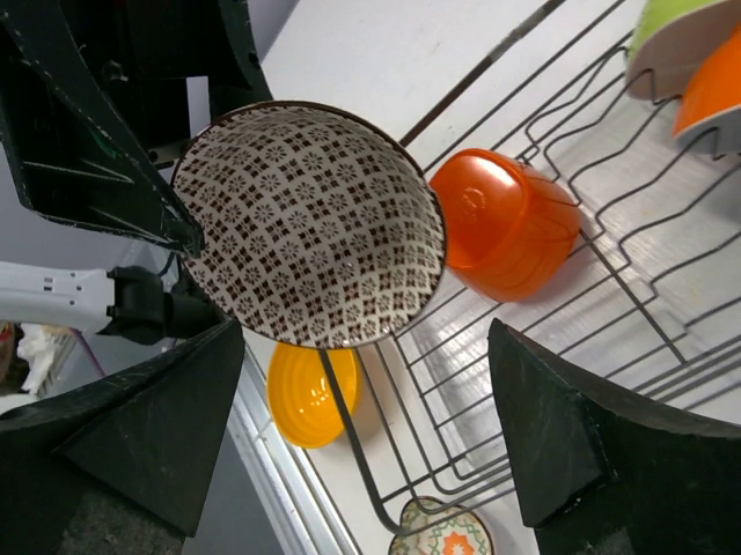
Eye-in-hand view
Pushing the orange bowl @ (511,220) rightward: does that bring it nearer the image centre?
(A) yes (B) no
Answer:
B
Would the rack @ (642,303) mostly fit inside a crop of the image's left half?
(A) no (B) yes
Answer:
A
